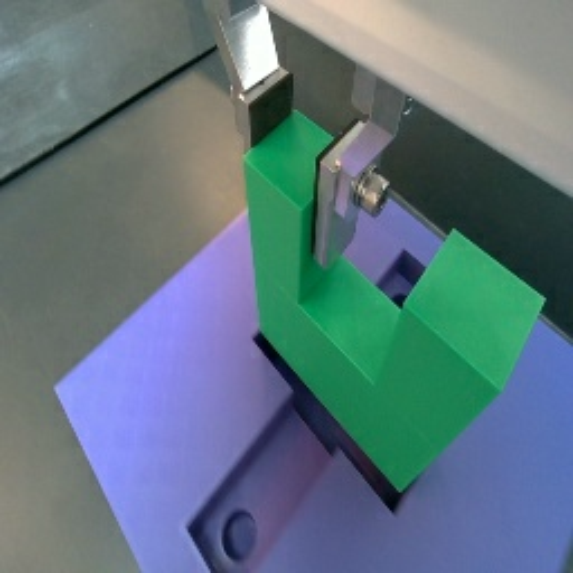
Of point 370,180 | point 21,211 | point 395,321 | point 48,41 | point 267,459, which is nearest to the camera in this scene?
point 370,180

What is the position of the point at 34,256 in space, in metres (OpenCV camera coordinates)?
(-0.220, -0.020, 0.310)

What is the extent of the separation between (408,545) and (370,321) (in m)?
0.082

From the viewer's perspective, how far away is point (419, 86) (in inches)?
2.77

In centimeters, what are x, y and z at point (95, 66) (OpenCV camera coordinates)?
(-20.6, -18.4, 38.4)

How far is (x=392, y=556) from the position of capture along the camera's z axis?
161mm

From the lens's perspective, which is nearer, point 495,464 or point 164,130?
point 495,464

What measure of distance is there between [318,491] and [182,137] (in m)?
0.309

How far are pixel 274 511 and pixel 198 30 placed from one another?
42.8cm

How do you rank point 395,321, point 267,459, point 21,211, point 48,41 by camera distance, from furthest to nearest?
point 48,41
point 21,211
point 267,459
point 395,321

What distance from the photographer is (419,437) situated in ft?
0.444

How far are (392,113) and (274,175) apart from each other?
4.4cm

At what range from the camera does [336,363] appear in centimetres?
15.9

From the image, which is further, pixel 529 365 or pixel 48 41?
pixel 48 41

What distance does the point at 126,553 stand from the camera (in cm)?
21.0

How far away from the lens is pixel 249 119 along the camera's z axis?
13.1 centimetres

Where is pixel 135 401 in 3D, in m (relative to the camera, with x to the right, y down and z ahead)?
(-0.081, 0.049, 0.195)

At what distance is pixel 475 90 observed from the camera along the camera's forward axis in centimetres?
6.3

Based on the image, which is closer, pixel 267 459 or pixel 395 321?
pixel 395 321

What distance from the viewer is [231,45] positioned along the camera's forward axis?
0.399 ft

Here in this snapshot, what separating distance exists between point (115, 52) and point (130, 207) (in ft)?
0.528

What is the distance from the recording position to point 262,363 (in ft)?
0.668

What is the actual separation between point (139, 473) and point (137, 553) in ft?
0.091
